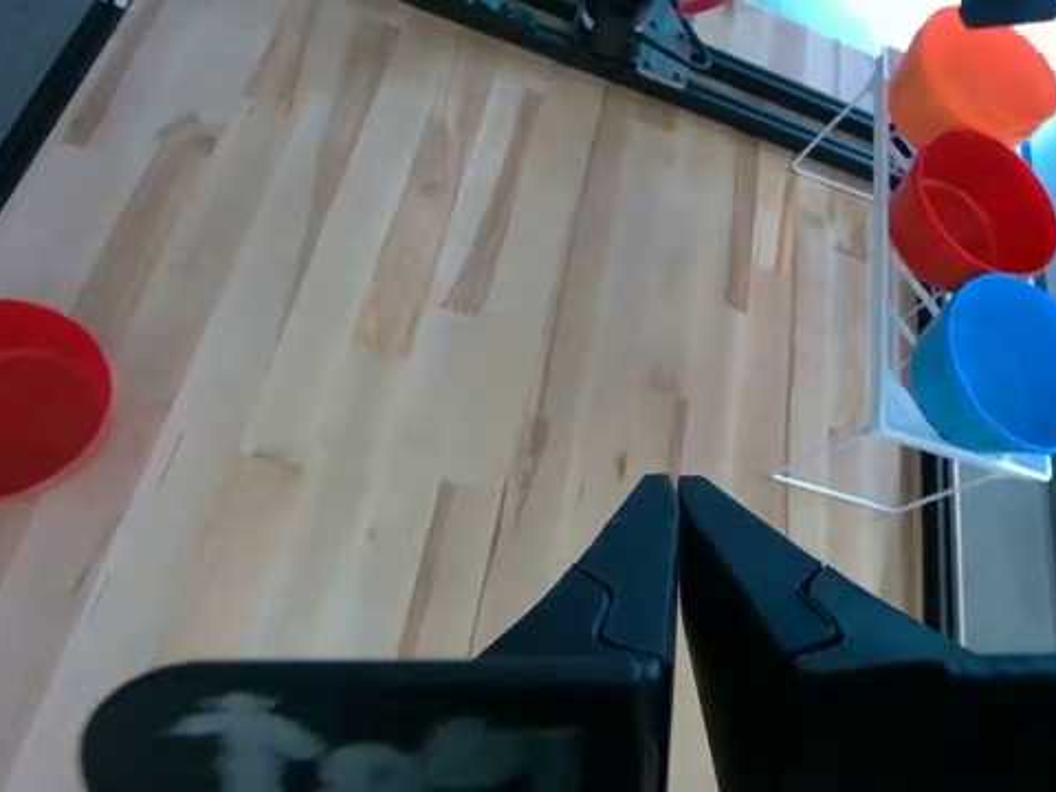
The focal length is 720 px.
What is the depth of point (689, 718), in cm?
49.8
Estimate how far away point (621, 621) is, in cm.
6.4
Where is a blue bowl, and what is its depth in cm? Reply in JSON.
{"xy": [1002, 364], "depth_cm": 49.5}
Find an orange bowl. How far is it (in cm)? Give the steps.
Location: (977, 78)
Edges: (905, 55), (1035, 128)
Span in pixels = √((1035 - 905)² + (128 - 55)²) = 149 px
Real span ≈ 11.2 cm
Depth = focal length · real span / span in pixels = 720 · 11.2 / 149 = 54.1 cm
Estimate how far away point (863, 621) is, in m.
0.06
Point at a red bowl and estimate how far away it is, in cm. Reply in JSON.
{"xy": [977, 203], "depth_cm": 54.2}
